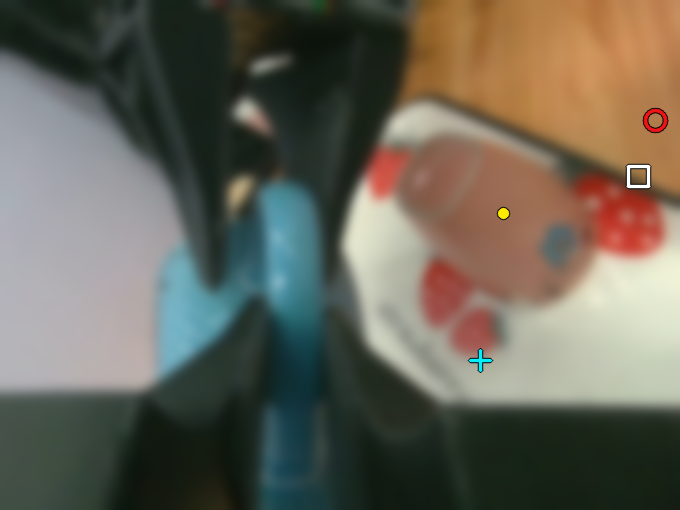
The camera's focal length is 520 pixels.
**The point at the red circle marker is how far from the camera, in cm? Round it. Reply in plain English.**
Along the camera's viewing axis, the point at the red circle marker is 31 centimeters out.

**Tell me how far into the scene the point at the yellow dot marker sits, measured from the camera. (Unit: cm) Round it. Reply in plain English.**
The point at the yellow dot marker appears at a camera distance of 26 centimeters.

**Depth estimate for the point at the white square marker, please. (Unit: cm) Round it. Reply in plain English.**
The range from the camera to the point at the white square marker is 31 centimeters.

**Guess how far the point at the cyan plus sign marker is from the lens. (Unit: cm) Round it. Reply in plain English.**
From the viewpoint of this photo, the point at the cyan plus sign marker is 33 centimeters away.

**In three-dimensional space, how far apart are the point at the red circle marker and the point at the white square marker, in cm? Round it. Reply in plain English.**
As the crow flies, the point at the red circle marker to the point at the white square marker is 4 centimeters.

